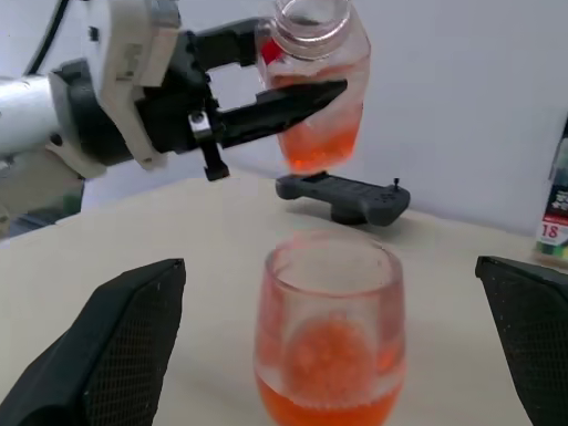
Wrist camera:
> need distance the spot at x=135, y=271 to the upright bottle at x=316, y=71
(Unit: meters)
0.168
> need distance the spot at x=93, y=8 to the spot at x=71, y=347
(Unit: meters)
0.146
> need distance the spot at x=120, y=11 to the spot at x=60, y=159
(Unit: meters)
0.102
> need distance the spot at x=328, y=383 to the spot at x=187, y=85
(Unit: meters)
0.150
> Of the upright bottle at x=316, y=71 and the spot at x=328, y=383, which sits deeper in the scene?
upright bottle at x=316, y=71
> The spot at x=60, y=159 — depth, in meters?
0.225
